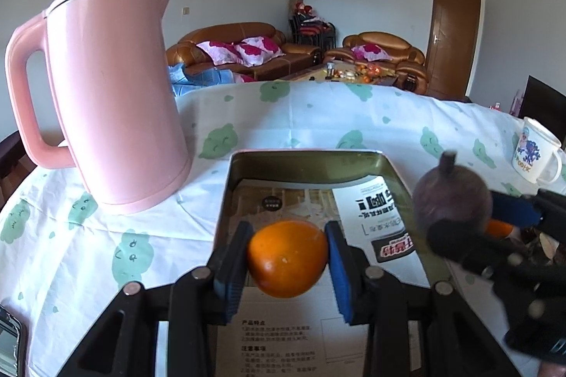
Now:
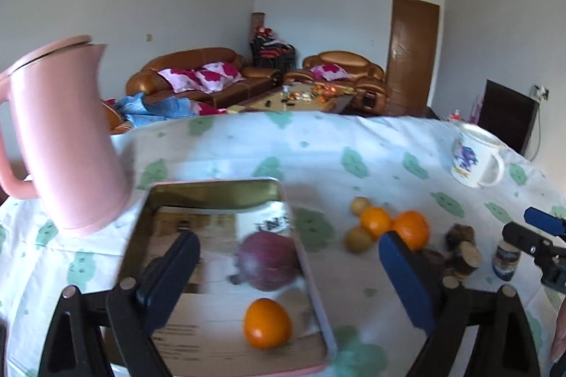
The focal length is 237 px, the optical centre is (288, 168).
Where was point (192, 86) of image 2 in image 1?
[233, 58]
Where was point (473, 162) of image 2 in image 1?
[536, 157]
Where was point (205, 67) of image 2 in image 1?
[245, 41]
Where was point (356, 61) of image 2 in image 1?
[397, 44]
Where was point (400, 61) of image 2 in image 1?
[440, 47]
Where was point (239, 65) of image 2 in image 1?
[278, 40]
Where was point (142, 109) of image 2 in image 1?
[183, 79]
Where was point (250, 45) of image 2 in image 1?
[290, 21]
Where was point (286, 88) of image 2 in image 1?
[330, 65]
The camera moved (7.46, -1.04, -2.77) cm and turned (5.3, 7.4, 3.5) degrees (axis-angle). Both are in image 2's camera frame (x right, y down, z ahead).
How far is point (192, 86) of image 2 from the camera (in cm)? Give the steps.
Same point in image 1: (233, 58)
Lens distortion: too large to triangulate
Depth by eye ≈ 214.5 cm
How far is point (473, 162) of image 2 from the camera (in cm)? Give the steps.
Same point in image 1: (536, 157)
Lens distortion: too large to triangulate
Depth by eye ≈ 32.2 cm
